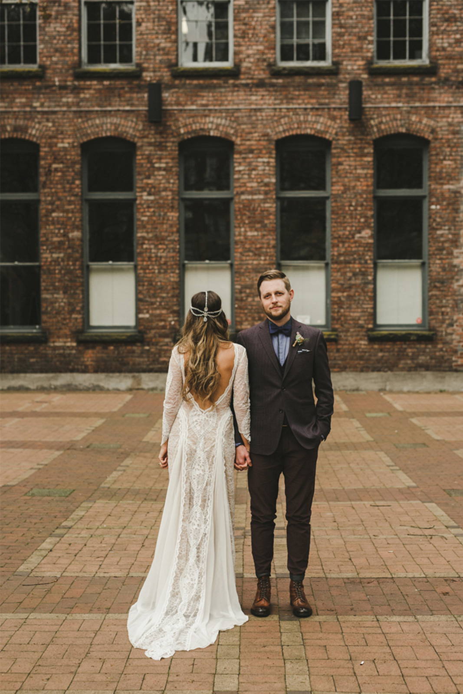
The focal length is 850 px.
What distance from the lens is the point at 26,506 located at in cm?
827

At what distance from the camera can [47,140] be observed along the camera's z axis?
56.0ft

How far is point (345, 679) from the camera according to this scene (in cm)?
442

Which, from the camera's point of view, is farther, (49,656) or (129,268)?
(129,268)

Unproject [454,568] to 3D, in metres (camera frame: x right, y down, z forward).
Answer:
(1.65, 1.64, 6.31)

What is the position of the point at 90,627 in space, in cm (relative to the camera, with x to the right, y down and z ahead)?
(-86, 170, 519)

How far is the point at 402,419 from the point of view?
540 inches

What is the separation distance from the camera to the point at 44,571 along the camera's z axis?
6305 millimetres

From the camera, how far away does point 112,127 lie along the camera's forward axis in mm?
16922

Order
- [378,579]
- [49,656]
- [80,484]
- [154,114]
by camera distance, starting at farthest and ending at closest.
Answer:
[154,114] > [80,484] > [378,579] > [49,656]

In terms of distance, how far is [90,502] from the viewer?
846cm

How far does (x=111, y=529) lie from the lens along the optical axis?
7.47 metres

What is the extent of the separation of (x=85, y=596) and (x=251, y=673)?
1.68m

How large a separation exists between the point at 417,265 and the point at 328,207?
2163 mm

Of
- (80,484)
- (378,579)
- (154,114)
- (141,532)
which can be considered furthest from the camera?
(154,114)

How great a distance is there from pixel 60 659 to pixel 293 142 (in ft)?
45.6

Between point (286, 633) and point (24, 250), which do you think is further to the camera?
point (24, 250)

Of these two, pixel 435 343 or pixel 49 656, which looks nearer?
pixel 49 656

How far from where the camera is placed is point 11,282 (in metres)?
17.6

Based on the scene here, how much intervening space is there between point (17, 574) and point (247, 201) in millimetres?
11745

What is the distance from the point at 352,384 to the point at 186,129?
6010 millimetres

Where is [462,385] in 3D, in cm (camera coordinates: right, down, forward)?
(461, 77, 1700)

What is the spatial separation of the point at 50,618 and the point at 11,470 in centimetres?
484
